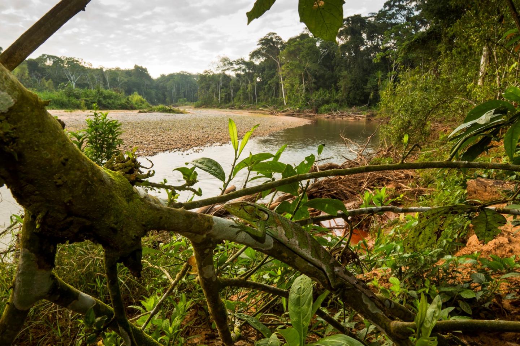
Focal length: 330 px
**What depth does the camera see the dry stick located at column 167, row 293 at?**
The depth is 100.1 centimeters.

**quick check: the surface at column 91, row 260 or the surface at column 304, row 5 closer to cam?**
The surface at column 304, row 5 is nearer.

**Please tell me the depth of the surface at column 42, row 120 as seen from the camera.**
It's about 82.7 centimeters away.

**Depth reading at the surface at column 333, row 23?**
94.3 centimeters, roughly.

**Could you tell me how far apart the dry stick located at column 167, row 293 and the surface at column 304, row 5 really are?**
Around 95.0 centimeters.

